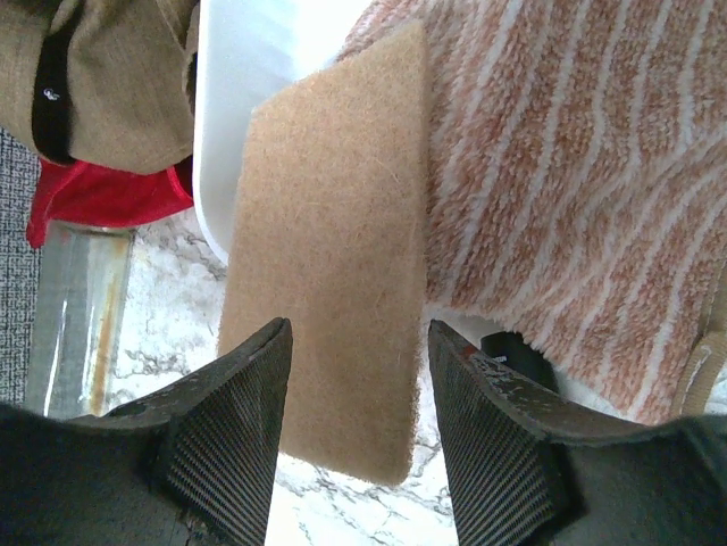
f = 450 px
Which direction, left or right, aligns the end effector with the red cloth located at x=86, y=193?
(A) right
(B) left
(B)
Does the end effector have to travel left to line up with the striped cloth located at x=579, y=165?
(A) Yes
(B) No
(B)
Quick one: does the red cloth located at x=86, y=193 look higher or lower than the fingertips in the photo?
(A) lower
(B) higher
(B)
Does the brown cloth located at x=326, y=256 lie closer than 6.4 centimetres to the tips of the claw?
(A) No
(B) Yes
(B)
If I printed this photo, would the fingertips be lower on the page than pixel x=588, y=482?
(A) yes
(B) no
(B)
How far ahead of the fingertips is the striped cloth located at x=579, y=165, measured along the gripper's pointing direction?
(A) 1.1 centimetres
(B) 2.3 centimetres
(B)
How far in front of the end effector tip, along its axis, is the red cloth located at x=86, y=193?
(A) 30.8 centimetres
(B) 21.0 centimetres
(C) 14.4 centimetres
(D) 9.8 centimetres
(B)
